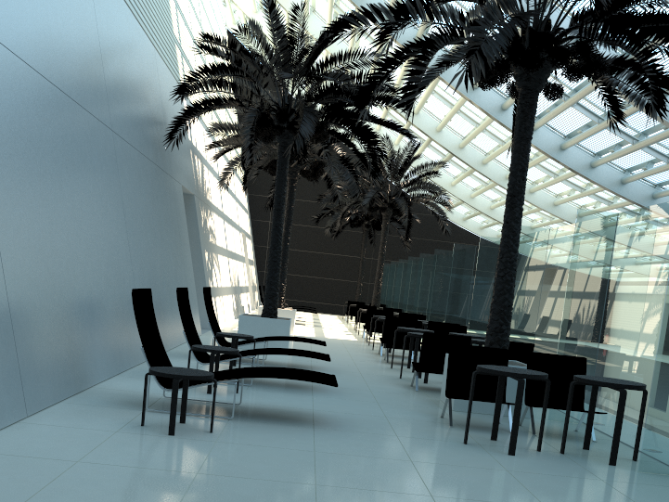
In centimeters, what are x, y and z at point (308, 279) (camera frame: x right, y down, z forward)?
(-130, 147, 4086)

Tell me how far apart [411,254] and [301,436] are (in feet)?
112

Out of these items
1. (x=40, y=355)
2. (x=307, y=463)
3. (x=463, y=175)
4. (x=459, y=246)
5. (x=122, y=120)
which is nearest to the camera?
(x=307, y=463)

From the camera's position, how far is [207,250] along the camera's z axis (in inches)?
835

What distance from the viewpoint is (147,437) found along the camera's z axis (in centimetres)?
645

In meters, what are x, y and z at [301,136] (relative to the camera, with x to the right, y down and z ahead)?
(-0.58, -1.93, 14.59)

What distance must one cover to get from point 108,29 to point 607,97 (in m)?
7.35

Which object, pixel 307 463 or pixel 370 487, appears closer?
pixel 370 487

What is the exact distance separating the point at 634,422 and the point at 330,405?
3.38 m

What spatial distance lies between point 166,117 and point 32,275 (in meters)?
10.3

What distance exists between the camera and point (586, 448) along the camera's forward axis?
8.11 meters

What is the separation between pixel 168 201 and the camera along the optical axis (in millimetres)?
15956

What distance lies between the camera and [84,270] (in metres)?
9.27

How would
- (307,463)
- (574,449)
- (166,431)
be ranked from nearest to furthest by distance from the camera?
(307,463)
(166,431)
(574,449)

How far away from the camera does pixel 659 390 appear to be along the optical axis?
23.6 feet

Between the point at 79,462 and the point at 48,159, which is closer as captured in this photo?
the point at 79,462

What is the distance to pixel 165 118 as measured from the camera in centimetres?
1714

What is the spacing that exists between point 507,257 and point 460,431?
9.68 feet

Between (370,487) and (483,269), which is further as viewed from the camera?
(483,269)

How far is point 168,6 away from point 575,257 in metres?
13.4

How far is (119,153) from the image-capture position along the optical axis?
12096mm

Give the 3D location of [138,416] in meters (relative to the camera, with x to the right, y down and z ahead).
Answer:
(-1.81, 1.52, 7.35)

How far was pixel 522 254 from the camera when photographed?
12.9m
